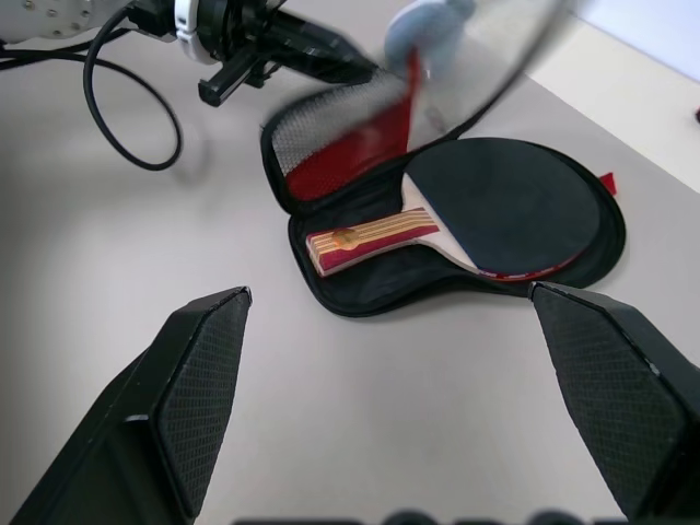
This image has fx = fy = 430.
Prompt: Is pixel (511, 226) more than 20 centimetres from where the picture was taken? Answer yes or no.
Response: yes

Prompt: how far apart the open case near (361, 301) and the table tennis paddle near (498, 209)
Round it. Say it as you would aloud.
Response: fourteen centimetres

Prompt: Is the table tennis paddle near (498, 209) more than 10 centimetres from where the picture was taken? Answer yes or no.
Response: yes

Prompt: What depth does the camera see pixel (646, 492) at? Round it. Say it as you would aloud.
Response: six centimetres

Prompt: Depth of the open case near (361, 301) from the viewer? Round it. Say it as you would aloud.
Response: twenty-nine centimetres

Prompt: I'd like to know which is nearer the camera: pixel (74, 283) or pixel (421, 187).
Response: pixel (74, 283)

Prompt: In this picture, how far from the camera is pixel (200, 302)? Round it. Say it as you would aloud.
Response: nine centimetres

